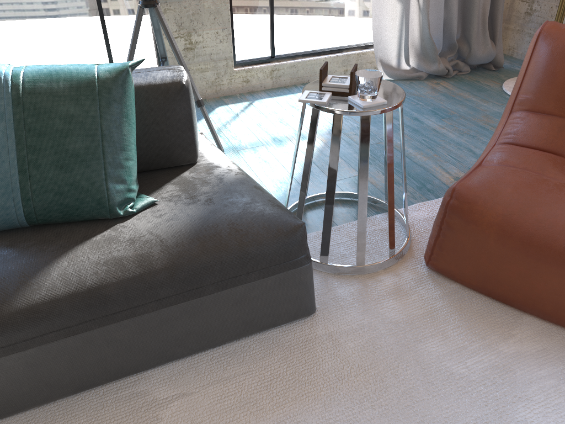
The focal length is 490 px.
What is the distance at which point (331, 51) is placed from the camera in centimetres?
361

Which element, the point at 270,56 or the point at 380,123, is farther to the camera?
the point at 270,56

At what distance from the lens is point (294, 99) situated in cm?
333

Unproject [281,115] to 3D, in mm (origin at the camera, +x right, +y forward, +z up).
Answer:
(-5, 3099, 610)

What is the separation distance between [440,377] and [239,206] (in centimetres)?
79

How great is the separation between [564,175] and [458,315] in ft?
2.07

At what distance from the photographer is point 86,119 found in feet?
4.57

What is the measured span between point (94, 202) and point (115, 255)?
18cm

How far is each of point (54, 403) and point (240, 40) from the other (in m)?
2.61

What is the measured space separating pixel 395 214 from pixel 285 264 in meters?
0.82

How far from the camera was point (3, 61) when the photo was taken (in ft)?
9.28

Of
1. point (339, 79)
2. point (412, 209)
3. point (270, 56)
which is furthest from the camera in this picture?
point (270, 56)

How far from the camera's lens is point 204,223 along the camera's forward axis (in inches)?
57.2

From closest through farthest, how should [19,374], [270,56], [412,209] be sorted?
[19,374] → [412,209] → [270,56]

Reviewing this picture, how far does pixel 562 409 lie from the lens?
1.33 metres

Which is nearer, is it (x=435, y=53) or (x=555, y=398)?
(x=555, y=398)

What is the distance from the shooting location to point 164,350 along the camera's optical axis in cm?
145

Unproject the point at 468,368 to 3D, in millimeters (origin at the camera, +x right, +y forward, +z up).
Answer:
(557, 1462, -467)

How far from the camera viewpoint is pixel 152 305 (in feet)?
4.46

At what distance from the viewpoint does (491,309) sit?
1.65 m

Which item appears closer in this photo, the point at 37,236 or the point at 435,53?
the point at 37,236

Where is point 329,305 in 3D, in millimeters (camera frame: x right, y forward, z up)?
(163, 1690, -323)

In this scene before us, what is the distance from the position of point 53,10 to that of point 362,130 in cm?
217
